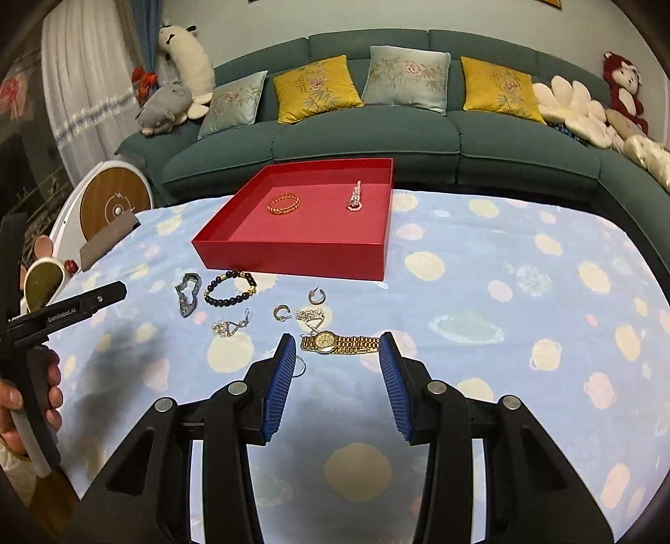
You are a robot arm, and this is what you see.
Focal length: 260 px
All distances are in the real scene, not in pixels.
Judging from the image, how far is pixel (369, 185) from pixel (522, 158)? Roughly 27.6 inches in a straight line.
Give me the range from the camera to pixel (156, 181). It's 43.5 inches away.
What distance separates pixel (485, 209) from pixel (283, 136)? It's about 33.5 inches.
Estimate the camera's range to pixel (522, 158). The camera is 26.6 inches from pixel (522, 158).
